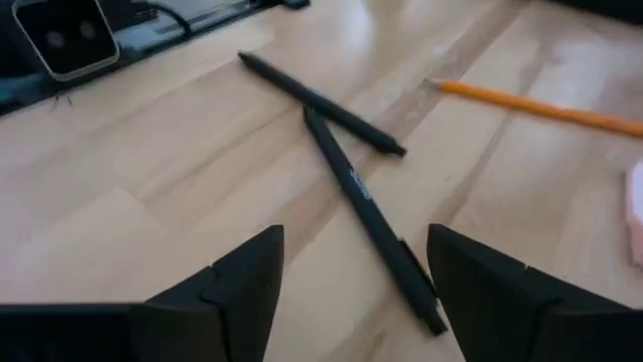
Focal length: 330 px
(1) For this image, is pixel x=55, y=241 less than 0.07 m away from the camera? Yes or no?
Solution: No.
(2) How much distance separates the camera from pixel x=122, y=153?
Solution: About 0.175 m.
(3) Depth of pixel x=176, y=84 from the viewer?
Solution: About 0.220 m.
